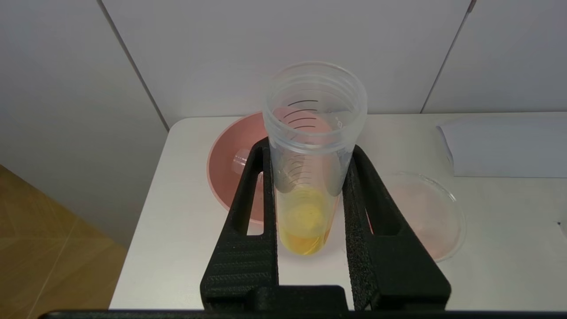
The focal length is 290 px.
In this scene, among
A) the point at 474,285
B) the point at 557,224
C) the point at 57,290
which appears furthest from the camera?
the point at 57,290

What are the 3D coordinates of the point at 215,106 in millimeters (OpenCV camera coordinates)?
(-97, -77, 431)

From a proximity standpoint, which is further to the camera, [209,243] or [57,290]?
[57,290]

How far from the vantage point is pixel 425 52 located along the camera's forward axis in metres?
0.352

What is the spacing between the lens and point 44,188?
66.7 centimetres

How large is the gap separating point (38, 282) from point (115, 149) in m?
0.932

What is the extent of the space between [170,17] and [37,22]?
0.505 ft

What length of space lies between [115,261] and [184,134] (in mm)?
921

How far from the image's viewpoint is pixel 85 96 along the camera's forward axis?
1.369 ft

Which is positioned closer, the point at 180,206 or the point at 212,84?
the point at 180,206

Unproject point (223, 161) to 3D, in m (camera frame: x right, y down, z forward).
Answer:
(-0.066, 0.004, 0.330)

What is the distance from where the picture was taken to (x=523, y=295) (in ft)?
0.922

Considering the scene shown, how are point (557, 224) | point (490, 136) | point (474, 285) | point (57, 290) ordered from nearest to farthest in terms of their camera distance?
point (474, 285) → point (557, 224) → point (490, 136) → point (57, 290)

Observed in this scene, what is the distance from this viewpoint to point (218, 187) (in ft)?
0.994

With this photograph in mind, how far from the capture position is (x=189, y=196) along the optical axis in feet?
1.213

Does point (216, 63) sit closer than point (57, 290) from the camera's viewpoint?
Yes

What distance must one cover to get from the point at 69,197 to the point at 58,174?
0.393 ft

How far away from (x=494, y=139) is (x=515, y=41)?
0.125 metres

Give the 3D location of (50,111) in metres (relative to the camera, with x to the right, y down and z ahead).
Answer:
(-0.365, -0.072, 0.448)

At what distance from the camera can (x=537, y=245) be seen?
1.009 ft

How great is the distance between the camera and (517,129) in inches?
15.61

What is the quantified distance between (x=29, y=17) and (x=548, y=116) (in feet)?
2.229

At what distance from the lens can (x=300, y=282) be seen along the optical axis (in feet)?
1.006
